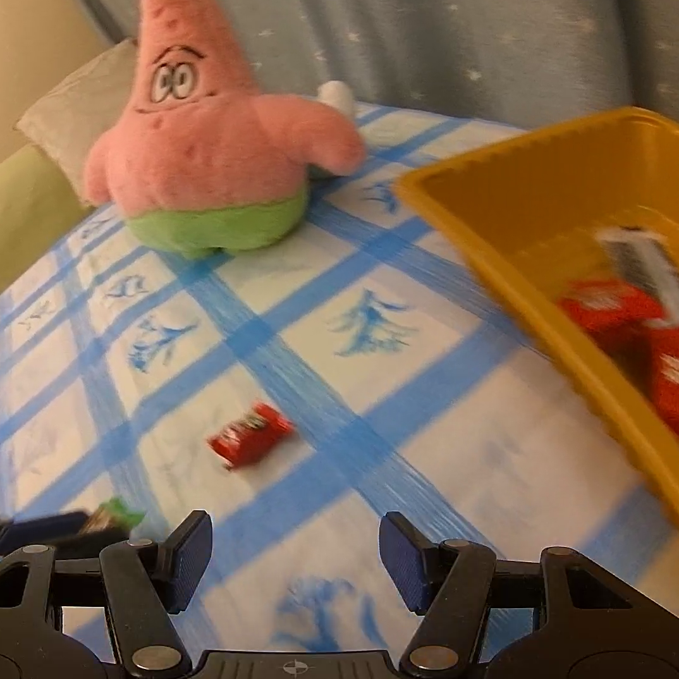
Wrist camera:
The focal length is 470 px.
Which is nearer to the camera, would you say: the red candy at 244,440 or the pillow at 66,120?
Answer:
the red candy
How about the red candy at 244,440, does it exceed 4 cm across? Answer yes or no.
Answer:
no
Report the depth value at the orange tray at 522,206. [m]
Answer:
0.239 m
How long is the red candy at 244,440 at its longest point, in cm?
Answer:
3.6 cm
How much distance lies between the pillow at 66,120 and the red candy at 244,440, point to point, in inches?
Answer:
50.2 in
